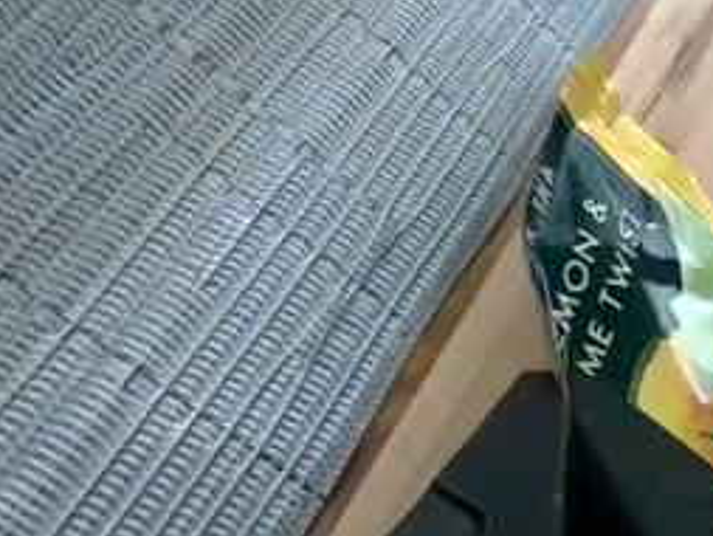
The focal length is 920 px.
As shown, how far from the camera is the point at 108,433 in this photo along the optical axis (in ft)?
0.328

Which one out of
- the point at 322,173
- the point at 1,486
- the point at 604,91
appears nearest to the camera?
the point at 1,486

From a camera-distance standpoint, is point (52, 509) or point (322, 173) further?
point (322, 173)

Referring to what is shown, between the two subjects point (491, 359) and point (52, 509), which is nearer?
point (52, 509)

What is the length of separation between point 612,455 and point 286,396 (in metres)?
0.043

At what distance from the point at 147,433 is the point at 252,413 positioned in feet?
0.038

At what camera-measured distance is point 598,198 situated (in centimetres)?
12.6

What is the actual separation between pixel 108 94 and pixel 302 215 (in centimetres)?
2.6

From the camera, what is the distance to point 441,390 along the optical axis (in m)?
0.117

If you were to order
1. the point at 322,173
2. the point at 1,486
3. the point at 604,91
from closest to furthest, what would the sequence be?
1. the point at 1,486
2. the point at 322,173
3. the point at 604,91

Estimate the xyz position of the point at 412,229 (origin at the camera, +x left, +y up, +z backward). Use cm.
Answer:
(-0.8, 0.5, -12.1)

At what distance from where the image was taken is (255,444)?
106 mm

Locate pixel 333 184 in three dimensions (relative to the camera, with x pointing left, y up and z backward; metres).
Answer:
(0.002, 0.011, -0.117)

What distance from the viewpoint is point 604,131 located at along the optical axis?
5.25 inches

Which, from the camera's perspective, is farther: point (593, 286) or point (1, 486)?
point (593, 286)

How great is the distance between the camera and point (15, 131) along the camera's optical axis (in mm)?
102

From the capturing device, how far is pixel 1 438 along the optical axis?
9.6 cm

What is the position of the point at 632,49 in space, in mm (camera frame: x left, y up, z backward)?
(-45, 36, -145)

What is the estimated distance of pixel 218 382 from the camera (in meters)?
0.106

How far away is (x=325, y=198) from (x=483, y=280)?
0.024 metres

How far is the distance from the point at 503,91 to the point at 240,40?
0.127ft

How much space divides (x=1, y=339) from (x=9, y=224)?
0.012m

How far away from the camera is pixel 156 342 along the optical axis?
0.104m
